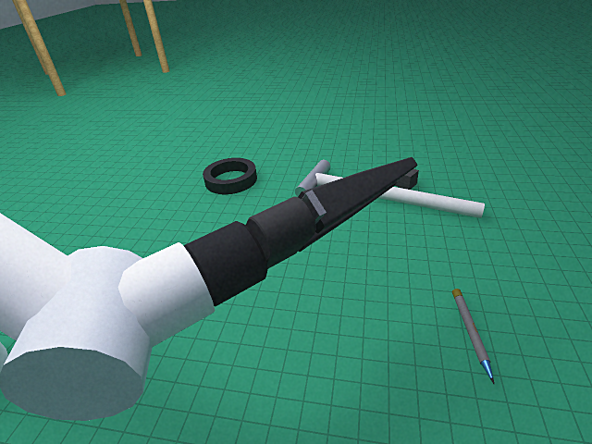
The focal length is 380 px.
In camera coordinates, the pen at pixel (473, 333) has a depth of 433 millimeters.
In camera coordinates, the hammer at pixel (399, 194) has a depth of 652 millimeters.
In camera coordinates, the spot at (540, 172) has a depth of 717 millimeters.
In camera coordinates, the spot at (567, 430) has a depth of 354 millimeters.
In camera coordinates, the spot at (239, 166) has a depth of 790 millimeters.
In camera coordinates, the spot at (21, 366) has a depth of 193 millimeters.
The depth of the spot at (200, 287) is 242 millimeters.
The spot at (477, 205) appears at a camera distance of 605 millimeters.
